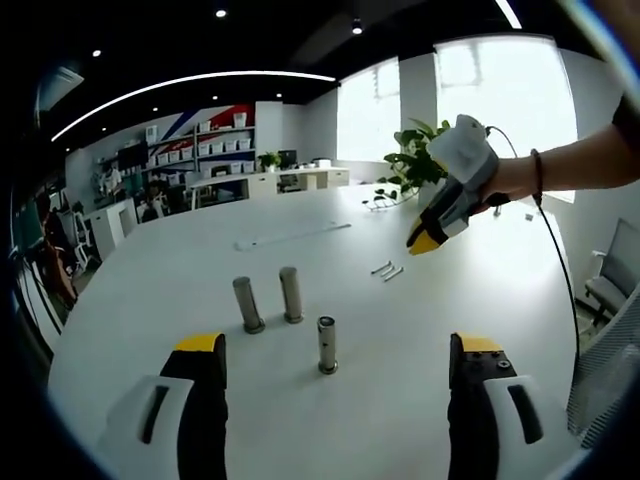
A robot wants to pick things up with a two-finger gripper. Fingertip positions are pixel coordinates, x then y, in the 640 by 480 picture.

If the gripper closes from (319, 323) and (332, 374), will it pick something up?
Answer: Yes

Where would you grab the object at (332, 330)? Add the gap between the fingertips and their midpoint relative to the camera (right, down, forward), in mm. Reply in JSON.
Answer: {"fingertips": [[308, 343], [347, 349]], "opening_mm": 34, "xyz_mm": [-5, 86, 162]}

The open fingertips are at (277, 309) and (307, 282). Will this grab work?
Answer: Yes

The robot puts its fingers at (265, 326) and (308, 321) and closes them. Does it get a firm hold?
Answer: No

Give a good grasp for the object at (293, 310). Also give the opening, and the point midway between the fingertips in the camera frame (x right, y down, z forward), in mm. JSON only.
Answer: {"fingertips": [[273, 296], [309, 292]], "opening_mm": 41, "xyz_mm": [-47, 56, 226]}

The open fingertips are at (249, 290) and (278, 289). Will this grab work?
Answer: No

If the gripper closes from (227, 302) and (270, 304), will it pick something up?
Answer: Yes

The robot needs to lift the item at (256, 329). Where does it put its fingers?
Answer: [[224, 305], [272, 304]]

